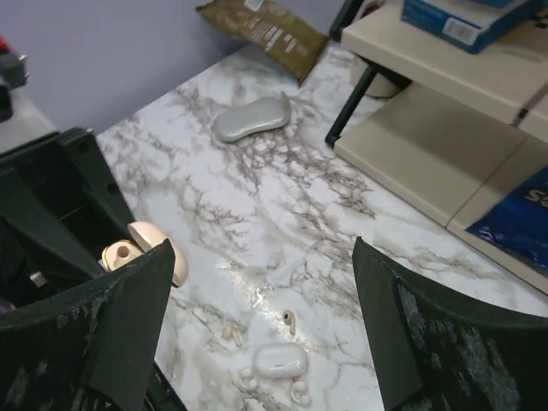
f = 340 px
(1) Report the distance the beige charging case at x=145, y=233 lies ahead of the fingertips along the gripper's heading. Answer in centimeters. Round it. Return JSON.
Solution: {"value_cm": 5}
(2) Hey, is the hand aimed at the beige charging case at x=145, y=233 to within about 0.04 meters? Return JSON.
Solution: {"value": false}
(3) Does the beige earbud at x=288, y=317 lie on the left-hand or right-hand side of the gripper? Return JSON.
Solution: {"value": "right"}
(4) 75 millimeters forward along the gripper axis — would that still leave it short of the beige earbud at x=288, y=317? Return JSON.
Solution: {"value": true}
